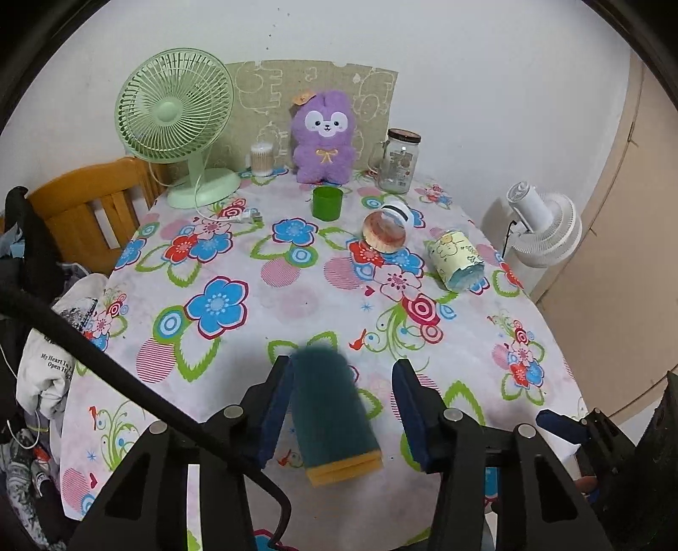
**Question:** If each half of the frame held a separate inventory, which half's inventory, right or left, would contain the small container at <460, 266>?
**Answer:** right

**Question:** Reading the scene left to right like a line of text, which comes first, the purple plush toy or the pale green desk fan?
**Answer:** the pale green desk fan

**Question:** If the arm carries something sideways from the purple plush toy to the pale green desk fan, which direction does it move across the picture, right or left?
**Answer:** left

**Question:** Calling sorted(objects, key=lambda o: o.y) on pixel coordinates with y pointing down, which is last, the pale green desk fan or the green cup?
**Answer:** the green cup

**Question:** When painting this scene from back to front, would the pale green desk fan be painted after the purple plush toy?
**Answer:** yes

